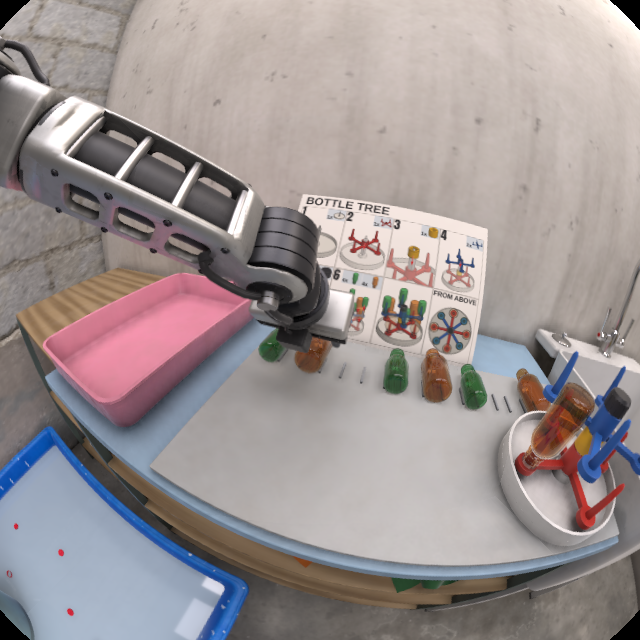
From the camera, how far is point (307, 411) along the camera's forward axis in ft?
1.054

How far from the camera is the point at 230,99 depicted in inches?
20.21

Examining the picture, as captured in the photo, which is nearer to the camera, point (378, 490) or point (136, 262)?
point (378, 490)

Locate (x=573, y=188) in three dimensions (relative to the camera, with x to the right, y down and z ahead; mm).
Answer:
(632, -328, 365)

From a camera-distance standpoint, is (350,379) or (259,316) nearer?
(259,316)

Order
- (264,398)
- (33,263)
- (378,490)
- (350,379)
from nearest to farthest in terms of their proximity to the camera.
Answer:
1. (378,490)
2. (264,398)
3. (350,379)
4. (33,263)

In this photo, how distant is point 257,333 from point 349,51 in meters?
0.719

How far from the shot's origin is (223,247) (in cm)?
14.0

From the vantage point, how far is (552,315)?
0.512 m

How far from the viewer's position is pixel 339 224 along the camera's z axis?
0.522 m

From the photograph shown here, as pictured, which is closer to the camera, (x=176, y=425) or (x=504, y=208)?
(x=176, y=425)

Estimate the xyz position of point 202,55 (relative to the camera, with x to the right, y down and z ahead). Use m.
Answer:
(-0.370, -0.833, 0.450)

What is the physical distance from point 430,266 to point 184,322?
51.6 centimetres

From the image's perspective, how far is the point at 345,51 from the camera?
39.2 cm

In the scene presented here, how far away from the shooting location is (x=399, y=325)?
481 millimetres

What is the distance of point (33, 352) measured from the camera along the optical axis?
51.7 cm

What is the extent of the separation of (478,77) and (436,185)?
0.327 meters

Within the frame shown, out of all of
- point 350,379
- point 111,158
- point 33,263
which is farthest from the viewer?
point 33,263

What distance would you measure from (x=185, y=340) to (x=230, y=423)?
8.91 inches

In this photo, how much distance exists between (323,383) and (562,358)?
55.1cm

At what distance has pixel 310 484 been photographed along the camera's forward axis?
227 mm

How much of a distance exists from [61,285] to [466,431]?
1403 mm

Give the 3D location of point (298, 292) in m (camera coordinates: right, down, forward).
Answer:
(-0.015, -0.020, 0.183)
